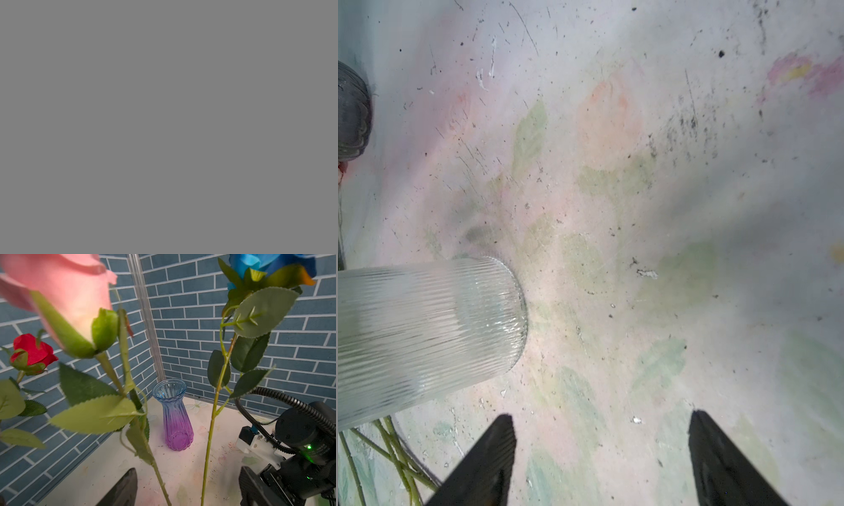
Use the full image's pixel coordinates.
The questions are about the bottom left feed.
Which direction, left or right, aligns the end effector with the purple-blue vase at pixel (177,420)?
Left.

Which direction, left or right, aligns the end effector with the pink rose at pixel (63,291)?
Left.

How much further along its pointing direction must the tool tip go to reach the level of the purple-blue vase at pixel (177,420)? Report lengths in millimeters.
Roughly 287 mm.

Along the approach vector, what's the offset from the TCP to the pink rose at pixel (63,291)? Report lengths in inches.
Roughly 1.0 in.

